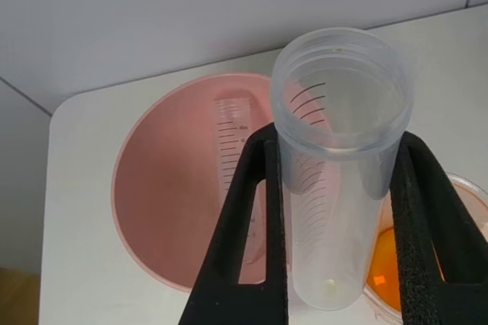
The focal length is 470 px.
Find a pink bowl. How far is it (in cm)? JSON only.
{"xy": [166, 179], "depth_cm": 34.8}
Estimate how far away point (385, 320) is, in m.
0.315
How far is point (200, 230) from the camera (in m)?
0.353
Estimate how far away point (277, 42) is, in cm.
41.0
